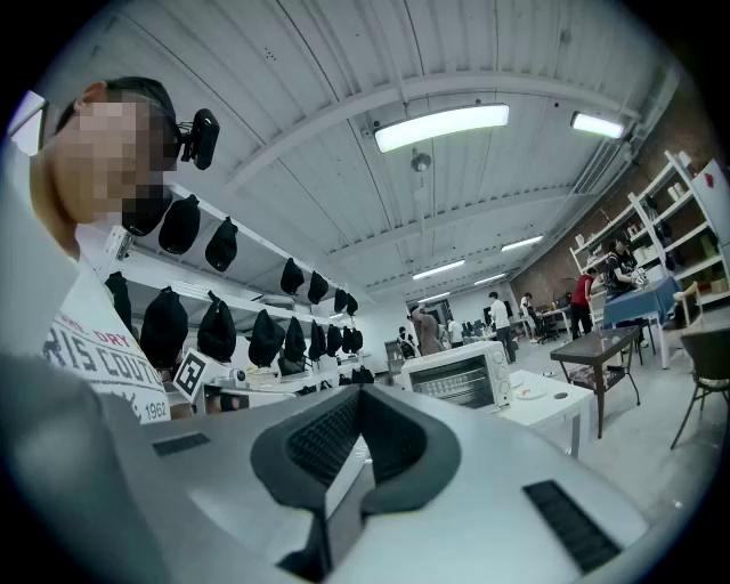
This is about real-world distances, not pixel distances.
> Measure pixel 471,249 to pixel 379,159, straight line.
~3462 millimeters
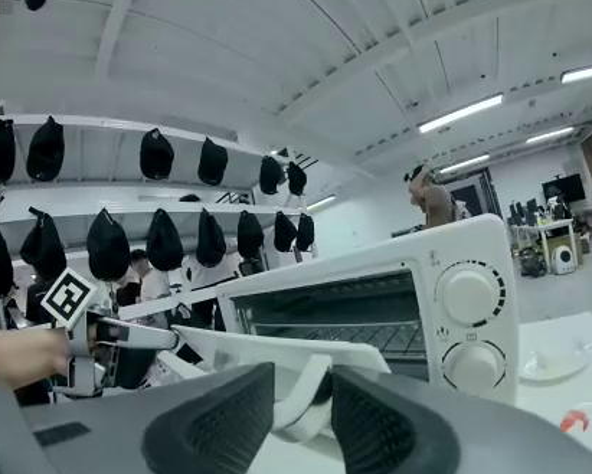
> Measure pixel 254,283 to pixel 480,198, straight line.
~6944 millimeters
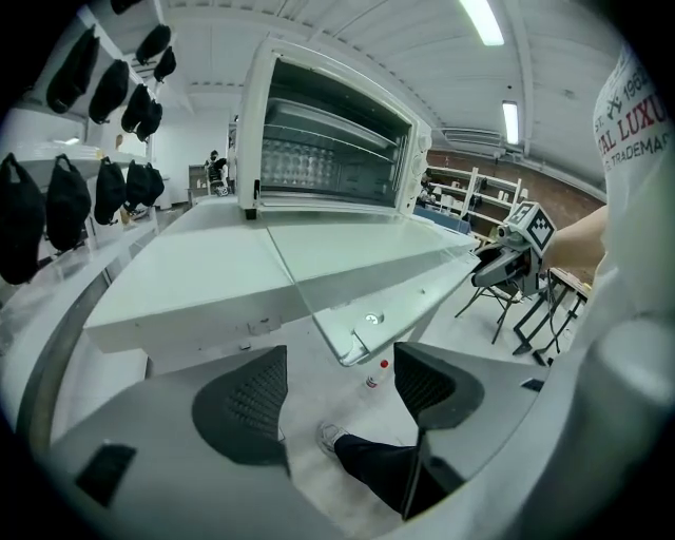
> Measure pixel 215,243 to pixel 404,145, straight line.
~431 millimeters
